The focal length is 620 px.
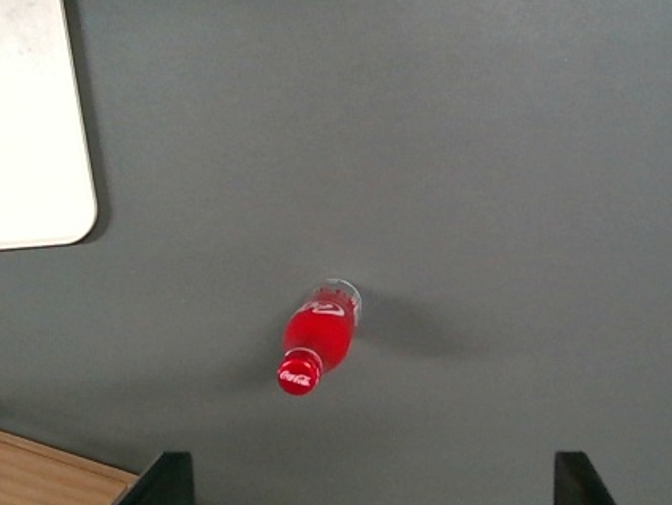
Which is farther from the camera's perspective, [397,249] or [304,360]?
[397,249]

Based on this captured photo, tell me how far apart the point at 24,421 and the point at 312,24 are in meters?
0.490

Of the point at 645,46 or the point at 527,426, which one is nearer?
the point at 645,46

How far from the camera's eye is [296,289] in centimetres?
60.5

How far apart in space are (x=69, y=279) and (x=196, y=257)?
129 millimetres

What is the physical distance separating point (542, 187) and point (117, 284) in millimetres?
422

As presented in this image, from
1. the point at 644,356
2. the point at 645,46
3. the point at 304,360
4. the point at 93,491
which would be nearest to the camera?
the point at 304,360

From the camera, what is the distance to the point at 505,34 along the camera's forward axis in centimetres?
54.4

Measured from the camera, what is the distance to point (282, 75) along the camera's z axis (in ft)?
1.880

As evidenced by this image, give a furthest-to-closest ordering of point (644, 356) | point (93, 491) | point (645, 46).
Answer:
point (93, 491), point (644, 356), point (645, 46)

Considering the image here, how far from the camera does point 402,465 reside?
62.3 centimetres

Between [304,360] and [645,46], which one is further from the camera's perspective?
[645,46]

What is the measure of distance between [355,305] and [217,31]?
0.281 meters

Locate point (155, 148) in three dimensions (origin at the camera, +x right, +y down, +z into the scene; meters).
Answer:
(-0.168, -0.097, 0.598)

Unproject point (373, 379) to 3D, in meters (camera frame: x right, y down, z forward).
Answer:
(0.038, 0.127, 0.612)

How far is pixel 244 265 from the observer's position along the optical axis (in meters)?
0.607

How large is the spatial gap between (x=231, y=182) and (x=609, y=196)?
1.175ft

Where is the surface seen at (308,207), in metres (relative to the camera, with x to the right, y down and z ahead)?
(-0.025, -0.042, 0.591)

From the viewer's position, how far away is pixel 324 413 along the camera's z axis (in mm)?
623

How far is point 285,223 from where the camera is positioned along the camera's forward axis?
59.6 centimetres

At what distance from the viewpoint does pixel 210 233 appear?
606mm

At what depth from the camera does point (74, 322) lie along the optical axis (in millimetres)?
636

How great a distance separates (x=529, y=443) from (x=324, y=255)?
0.927 ft
